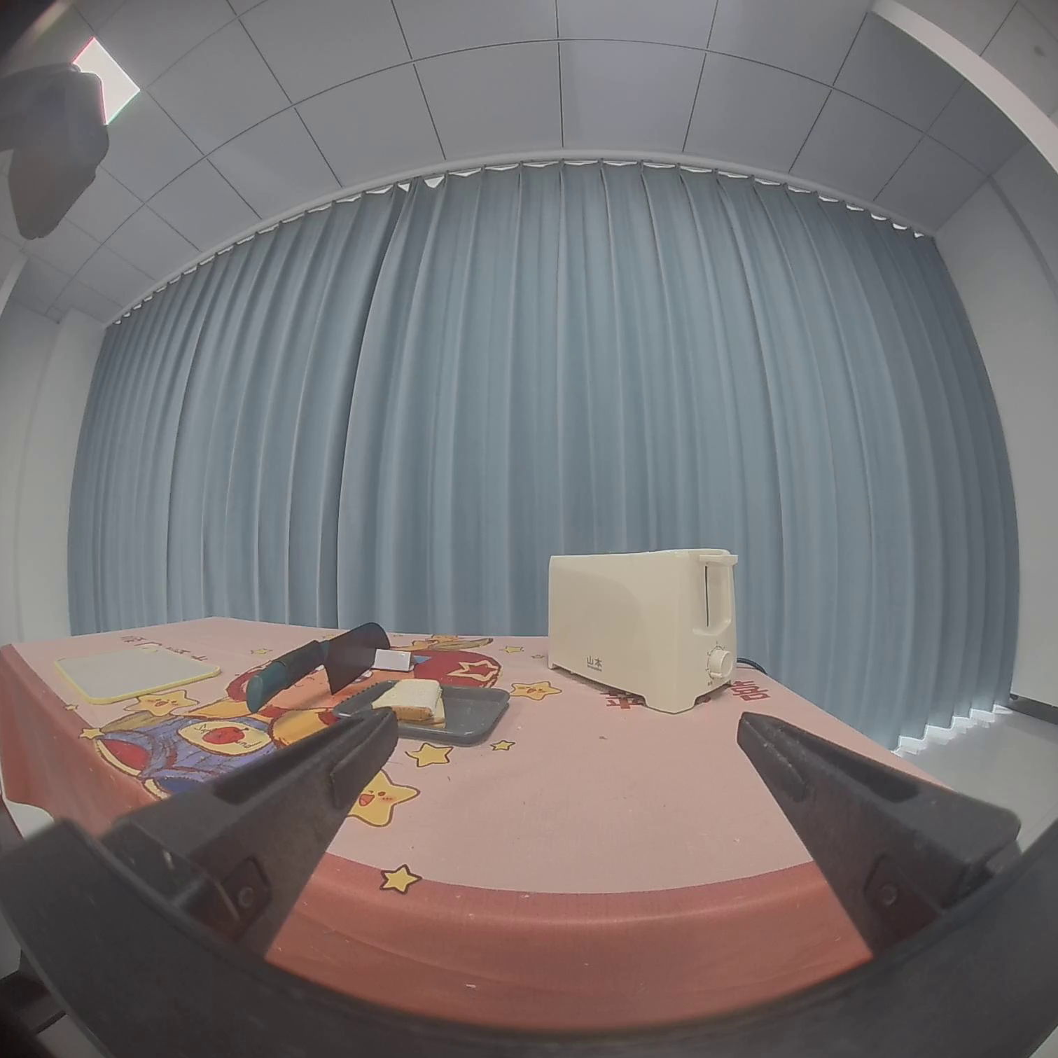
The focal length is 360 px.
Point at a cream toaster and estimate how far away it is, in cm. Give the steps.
Position in the image: (642, 627)
Edges: (642, 552), (642, 698)
Apparent size = 698 - 552 = 146 px
Actual size ≈ 14.9 cm
Depth = focal length * actual size / apparent size = 360 * 14.9 / 146 = 36.7 cm
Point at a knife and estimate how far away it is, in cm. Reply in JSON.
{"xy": [314, 663], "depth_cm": 31.3}
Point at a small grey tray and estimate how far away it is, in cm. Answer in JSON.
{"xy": [471, 713], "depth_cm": 32.3}
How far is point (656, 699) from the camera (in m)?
0.334
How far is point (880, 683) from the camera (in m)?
1.115
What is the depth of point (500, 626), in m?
1.187
